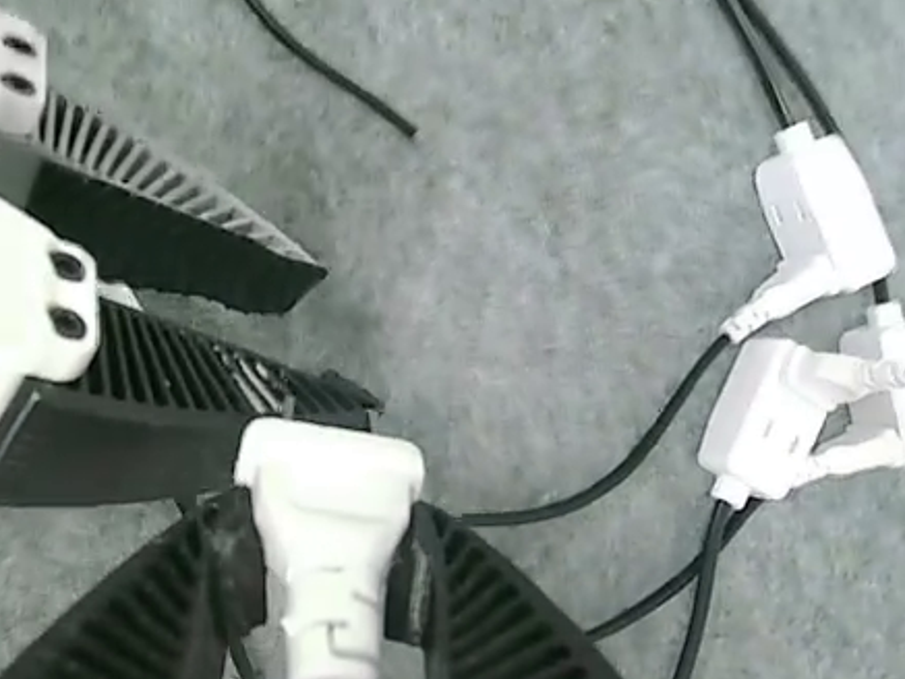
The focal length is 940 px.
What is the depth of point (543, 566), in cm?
30.6
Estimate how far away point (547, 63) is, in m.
0.306
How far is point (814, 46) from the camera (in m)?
0.345
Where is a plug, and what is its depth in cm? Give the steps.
Pixel: (814, 197)
Edges: (757, 171), (815, 302)
Span in pixels = sqrt((815 - 757)^2 + (302 - 171)^2) = 143 px
Actual span: about 5.1 cm
Distance = focal length * actual span / span in pixels = 940 * 5.1 / 143 = 33.5 cm
